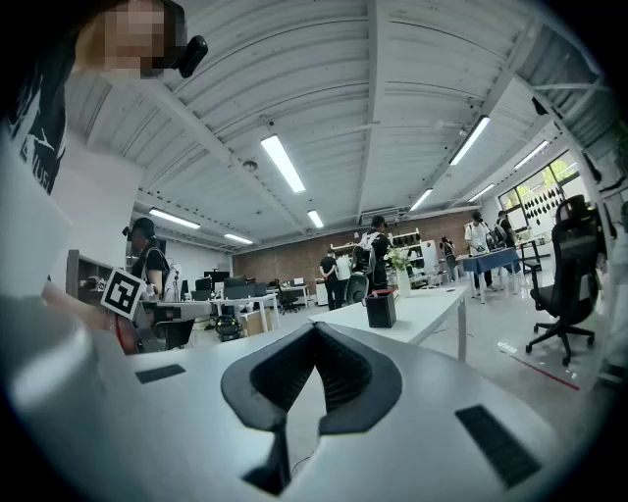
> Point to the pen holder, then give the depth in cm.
column 382, row 308, 50 cm
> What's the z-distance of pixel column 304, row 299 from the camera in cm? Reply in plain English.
The estimated depth of pixel column 304, row 299 from the camera is 478 cm.
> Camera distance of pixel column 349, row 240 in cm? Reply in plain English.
The photo places pixel column 349, row 240 at a depth of 508 cm.
